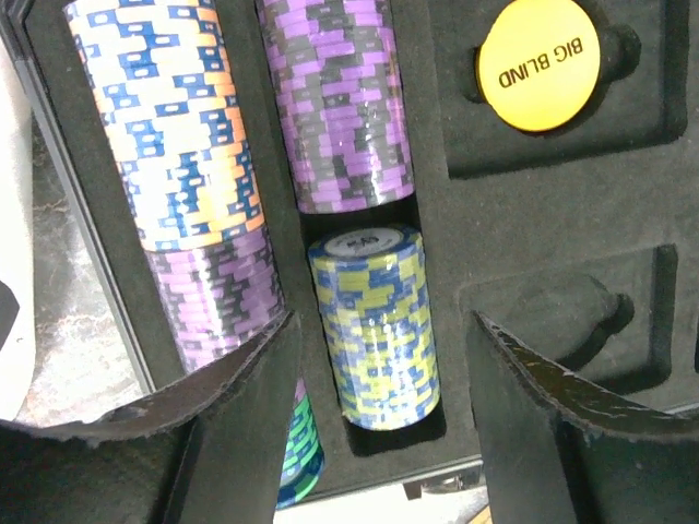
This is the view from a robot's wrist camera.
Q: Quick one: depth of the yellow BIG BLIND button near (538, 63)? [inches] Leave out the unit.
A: 7
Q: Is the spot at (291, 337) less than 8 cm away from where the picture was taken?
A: no
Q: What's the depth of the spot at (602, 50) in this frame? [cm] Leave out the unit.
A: 17
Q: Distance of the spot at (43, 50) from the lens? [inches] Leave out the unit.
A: 5
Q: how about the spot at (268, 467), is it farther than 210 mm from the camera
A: no
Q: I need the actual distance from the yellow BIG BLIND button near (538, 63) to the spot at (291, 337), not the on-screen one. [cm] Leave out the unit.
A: 13
